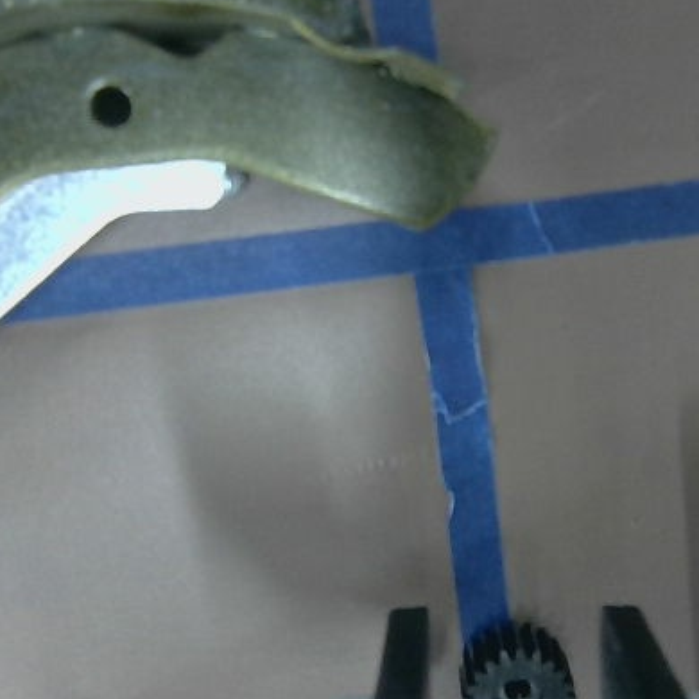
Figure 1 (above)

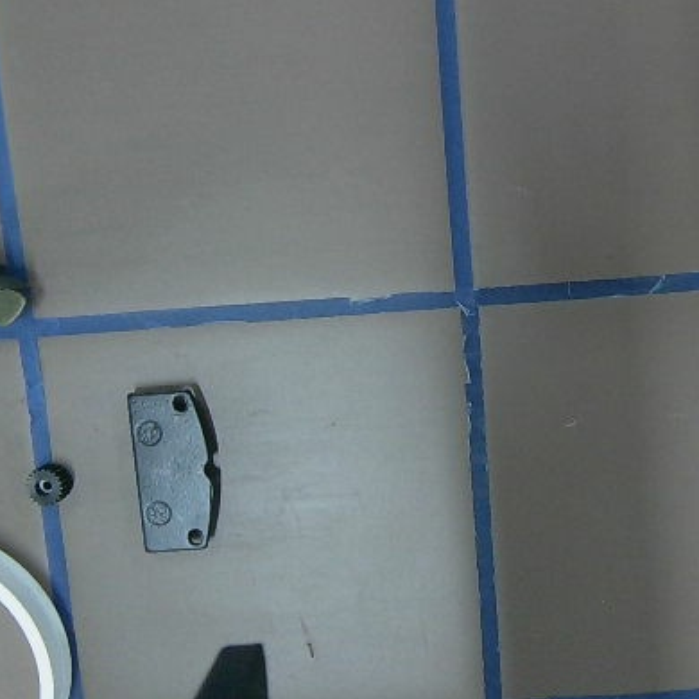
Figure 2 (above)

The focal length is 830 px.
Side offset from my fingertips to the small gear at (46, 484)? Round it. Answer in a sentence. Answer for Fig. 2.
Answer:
Measured sideways from the fingers, the position of the small gear at (46, 484) is 24 cm to the left.
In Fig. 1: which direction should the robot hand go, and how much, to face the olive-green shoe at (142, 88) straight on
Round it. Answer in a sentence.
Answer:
The sideways and vertical offset from the gripper's axis to the olive-green shoe at (142, 88) is 6 cm to the left and 10 cm up.
